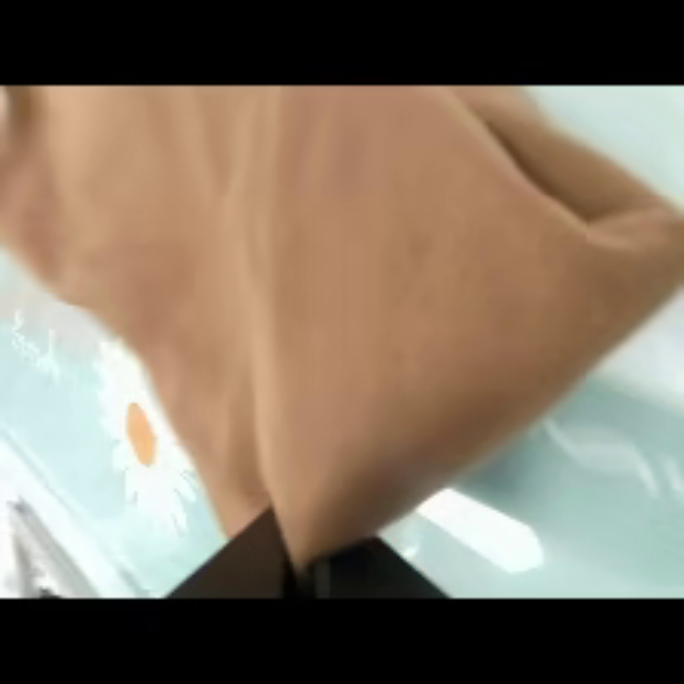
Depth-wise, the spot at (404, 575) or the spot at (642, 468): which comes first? The spot at (404, 575).
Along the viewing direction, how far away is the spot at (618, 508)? 0.174 meters.
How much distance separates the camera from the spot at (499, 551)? 0.210 meters.
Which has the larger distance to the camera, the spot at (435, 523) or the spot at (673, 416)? The spot at (435, 523).
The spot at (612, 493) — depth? 0.174 meters.
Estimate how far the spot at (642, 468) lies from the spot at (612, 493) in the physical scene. 0.011 meters.
